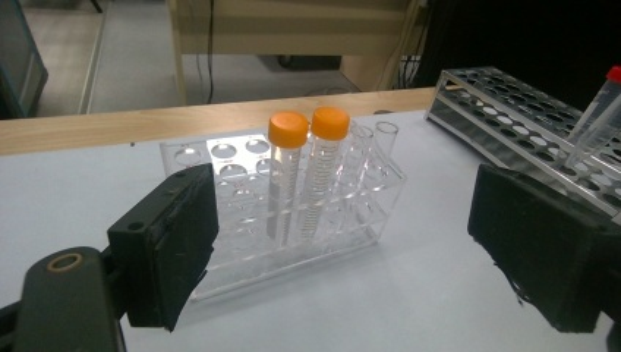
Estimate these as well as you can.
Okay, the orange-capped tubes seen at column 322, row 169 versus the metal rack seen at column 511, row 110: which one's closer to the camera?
the orange-capped tubes
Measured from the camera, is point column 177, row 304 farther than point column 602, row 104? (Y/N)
N
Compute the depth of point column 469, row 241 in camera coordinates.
about 28.8cm
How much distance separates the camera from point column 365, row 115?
about 48.4cm
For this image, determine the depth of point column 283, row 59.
about 229.3cm
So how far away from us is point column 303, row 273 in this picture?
about 23.8cm
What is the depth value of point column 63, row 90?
about 162.4cm
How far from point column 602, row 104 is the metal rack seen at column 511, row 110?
about 8.0cm
